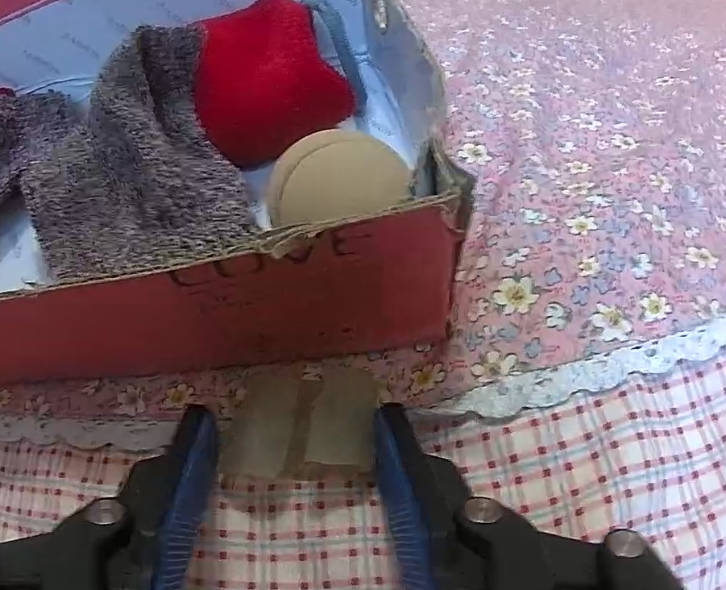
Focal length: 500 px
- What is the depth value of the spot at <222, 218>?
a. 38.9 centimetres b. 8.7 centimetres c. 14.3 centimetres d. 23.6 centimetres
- c.
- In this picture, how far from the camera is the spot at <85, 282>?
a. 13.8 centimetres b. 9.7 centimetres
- b.
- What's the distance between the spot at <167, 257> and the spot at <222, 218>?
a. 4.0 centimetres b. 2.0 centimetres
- b.
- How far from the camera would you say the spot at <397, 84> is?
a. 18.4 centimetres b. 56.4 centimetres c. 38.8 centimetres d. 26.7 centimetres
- a.
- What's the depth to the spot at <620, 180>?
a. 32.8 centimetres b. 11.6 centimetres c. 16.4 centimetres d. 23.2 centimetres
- c.
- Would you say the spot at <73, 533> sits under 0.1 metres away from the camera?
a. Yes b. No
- a.
